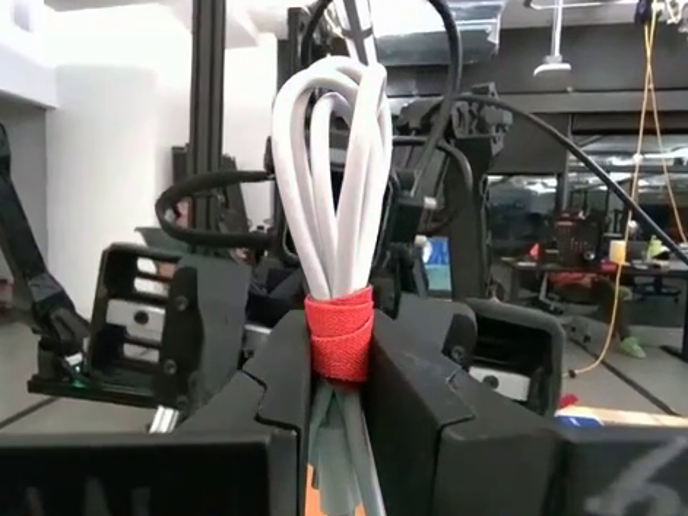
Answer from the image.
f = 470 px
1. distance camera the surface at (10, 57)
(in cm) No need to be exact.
362 centimeters.
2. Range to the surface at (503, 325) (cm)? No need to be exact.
20 centimeters.
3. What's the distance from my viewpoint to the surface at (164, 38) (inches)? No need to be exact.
147 inches.
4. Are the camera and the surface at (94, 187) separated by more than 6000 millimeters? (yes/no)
No.
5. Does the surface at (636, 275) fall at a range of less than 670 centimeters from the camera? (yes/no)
Yes.
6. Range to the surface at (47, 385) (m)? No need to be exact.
0.67 meters.
